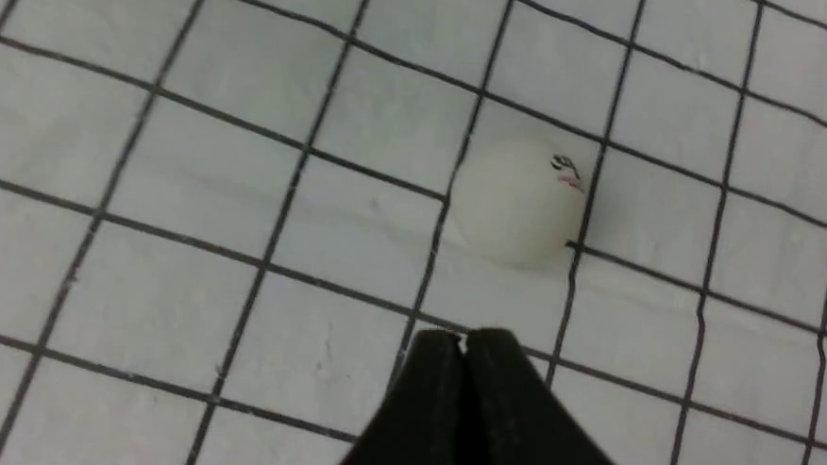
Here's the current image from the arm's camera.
The distance between the camera and the ball comes out to 25 cm.
To fit around the ball, the fingers should spread 4 cm.
